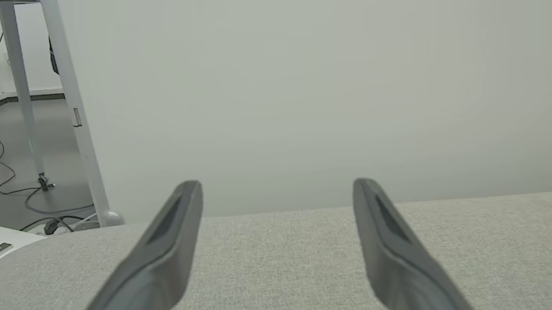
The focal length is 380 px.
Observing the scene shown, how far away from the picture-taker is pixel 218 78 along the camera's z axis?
1.976 feet

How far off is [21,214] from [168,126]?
0.834 m

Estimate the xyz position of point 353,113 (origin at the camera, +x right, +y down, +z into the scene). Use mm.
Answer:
(124, -68, 625)

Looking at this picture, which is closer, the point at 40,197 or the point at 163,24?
the point at 163,24

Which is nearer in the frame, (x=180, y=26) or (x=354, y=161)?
(x=180, y=26)

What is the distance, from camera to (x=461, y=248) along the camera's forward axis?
0.365 m

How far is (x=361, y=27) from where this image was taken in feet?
1.880

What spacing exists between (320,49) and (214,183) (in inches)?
11.43

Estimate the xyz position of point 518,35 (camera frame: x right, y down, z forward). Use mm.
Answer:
(361, -179, 578)

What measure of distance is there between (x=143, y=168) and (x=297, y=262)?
408mm

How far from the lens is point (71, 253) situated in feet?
1.314

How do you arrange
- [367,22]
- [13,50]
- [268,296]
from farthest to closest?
[13,50] → [367,22] → [268,296]

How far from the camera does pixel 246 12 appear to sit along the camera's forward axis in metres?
0.563

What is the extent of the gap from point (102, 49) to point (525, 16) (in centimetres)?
63.6

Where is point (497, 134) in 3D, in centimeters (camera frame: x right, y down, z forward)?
(36.5, -3.5, 63.9)

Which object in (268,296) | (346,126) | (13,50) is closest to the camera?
(268,296)

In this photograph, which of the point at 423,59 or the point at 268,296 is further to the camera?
the point at 423,59

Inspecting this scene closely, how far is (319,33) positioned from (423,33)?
15.3cm

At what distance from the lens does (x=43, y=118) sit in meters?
2.181

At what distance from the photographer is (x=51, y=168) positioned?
1.467 m

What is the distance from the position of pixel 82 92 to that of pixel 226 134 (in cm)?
24.4

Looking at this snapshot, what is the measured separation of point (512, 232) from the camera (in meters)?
0.385

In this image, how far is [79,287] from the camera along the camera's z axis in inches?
13.50
